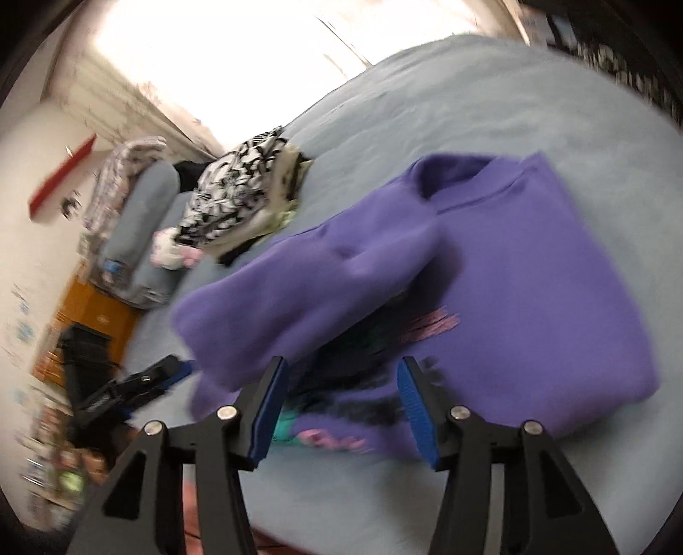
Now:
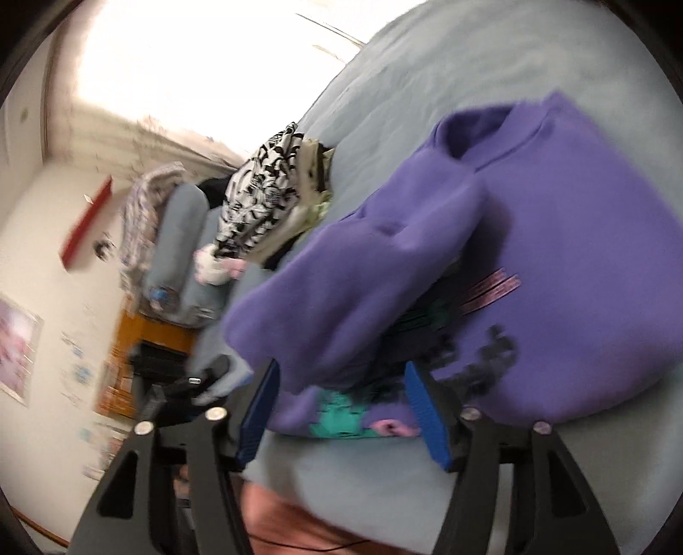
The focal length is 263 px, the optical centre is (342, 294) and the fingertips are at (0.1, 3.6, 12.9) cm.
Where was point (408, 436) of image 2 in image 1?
[333, 448]
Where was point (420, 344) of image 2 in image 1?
[355, 365]
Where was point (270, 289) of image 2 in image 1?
[224, 287]
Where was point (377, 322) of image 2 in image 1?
[319, 336]
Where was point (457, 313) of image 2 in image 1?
[395, 341]
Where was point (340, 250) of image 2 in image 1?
[295, 263]
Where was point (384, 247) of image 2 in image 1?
[336, 268]
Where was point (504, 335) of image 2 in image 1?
[437, 368]
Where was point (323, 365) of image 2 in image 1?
[261, 367]
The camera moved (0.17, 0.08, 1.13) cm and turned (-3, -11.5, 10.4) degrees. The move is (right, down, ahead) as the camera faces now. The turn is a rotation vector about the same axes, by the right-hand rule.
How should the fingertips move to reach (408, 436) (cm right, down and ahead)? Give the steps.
Same point in image 1: (333, 448)
Lens distortion: too large to triangulate
Depth ≈ 18.6 cm
Right of the camera ≈ 5.3 cm
Down from the camera ≈ 11.5 cm
From the fingertips = (right, down, depth) - fingertips = (5.3, 11.5, 18.6) - (0.1, 3.6, 12.9) = (5.2, 7.9, 5.7) cm
Is that point where the fingertips would close? no
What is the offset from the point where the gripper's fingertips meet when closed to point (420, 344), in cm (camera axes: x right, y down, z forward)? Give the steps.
Same point in image 1: (355, 365)
Lens distortion: small
Corrected for the turn = (355, 365) rotated by (3, 11.5, -10.4) degrees = (420, 344)
Shift in x = 420 - 420 = 0 px, too small to triangulate
Depth ≈ 20.4 cm
Right of the camera ≈ 6.3 cm
Down from the camera ≈ 4.1 cm
From the fingertips = (right, down, depth) - fingertips = (6.3, 4.1, 20.4) - (0.1, 3.6, 12.9) = (6.2, 0.5, 7.5) cm
Is that point where the fingertips would close? no
